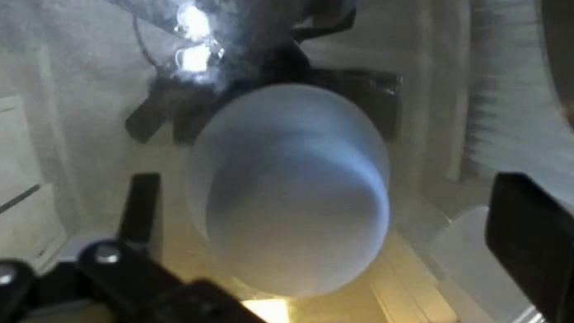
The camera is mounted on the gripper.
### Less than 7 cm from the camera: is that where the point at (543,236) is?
no

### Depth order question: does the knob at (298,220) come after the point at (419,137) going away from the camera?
no

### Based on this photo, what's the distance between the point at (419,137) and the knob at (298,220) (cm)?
about 8.5 cm

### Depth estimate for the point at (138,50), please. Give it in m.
about 0.210 m

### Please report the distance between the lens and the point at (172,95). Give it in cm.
about 21.7 cm

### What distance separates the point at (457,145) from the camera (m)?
about 0.236 m

